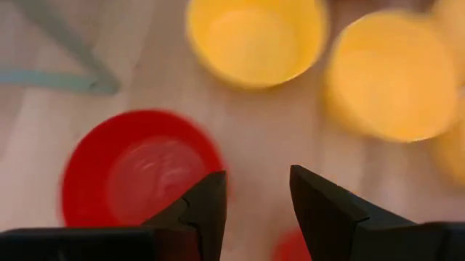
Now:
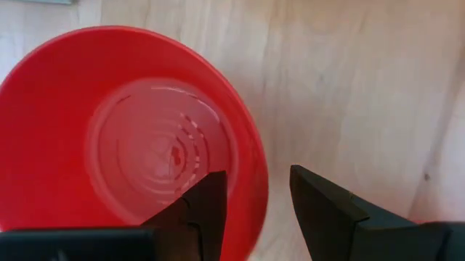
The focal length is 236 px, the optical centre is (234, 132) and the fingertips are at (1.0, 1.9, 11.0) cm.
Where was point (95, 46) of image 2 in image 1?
[136, 120]
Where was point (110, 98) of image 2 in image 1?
[131, 150]
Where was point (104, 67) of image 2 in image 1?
[135, 132]
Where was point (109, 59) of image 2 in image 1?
[139, 128]
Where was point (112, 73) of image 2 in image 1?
[137, 135]
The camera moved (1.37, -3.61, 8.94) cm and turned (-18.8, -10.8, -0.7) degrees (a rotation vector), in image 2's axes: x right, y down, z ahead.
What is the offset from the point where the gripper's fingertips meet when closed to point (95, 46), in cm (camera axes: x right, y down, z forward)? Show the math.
Match in image 1: (136, 120)
Lens distortion: small
With the camera's turn undone = (136, 120) rotated by (18.8, 10.8, 0.7) degrees = (181, 40)
Shift in x = 181 - 95 = 86 px
Pixels from centre = 181 - 234 = -53 px
Depth = (focal length × move right - pixels from centre × move ahead) / shift = (236 × 1.37 - (-53) × 8.94) / 86 = (323.32 - (-473.82)) / 86 = 797.14 / 86 = 9.3 cm
Right of the camera = (x - centre x) × depth / focal length = (95 - 234) × 9.3 / 236 = -5.5 cm
Down from the camera = (y - centre y) × depth / focal length = (46 - 132) × 9.3 / 236 = -3.4 cm
Offset = (right, down, depth) - fingertips = (-5.5, -3.4, 9.3) - (1.0, 1.9, 11.0) = (-6.5, -5.3, -1.7) cm
Would closing now pinch that exact spot? no
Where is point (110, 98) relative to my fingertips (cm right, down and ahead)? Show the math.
Match in image 1: (131, 150)
Lens distortion: small
With the camera's turn undone = (131, 150) rotated by (18.8, 10.8, 0.7) degrees = (179, 71)
Shift in x = 179 - 110 = 69 px
Pixels from centre = 179 - 234 = -55 px
Depth = (focal length × move right - pixels from centre × move ahead) / shift = (236 × 1.37 - (-55) × 8.94) / 69 = (323.32 - (-491.7)) / 69 = 815.02 / 69 = 11.8 cm
Right of the camera = (x - centre x) × depth / focal length = (110 - 234) × 11.8 / 236 = -6.2 cm
Down from the camera = (y - centre y) × depth / focal length = (98 - 132) × 11.8 / 236 = -1.7 cm
Offset = (right, down, depth) - fingertips = (-6.2, -1.7, 11.8) - (1.0, 1.9, 11.0) = (-7.2, -3.6, 0.8) cm
Would closing now pinch that exact spot? no
